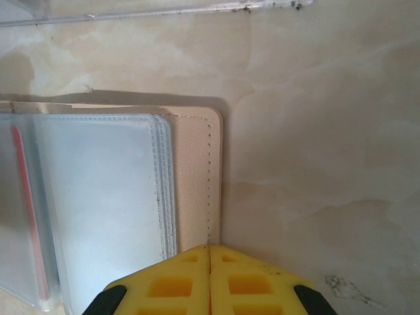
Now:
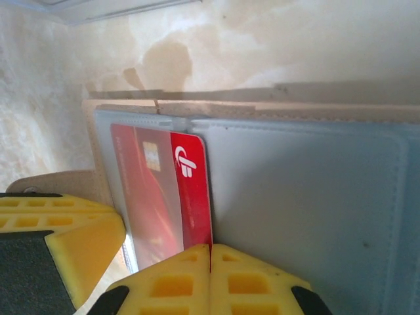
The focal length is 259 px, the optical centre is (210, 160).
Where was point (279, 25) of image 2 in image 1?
[84, 46]
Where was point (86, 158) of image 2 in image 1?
out of view
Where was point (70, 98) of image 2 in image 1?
out of view
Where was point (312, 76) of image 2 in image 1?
[104, 79]
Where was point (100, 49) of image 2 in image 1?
out of view
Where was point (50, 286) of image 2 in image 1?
out of view
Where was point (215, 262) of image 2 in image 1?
on the gripper
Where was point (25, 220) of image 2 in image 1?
out of view
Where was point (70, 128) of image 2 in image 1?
out of view
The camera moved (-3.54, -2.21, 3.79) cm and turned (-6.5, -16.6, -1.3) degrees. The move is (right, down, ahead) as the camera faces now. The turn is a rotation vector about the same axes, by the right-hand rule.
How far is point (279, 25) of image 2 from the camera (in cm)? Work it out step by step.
In image 1: (84, 46)
Lens distortion: small
Without the rotation = (84, 46) rotated by (6.5, 16.6, 1.3) degrees = (166, 19)
Parallax in x = 166 - 279 = -113 px
Pixels from centre = 166 - 210 = -44 px
Depth = (focal length × move right - pixels from centre × move ahead) / parallax = (259 × (-3.54) - (-44) × 3.79) / (-113) = (-916.86 - (-166.76)) / (-113) = -750.1 / (-113) = 6.6 cm
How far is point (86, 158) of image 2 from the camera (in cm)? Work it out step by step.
In image 1: out of view, so can't triangulate
Depth ≈ 15.9 cm
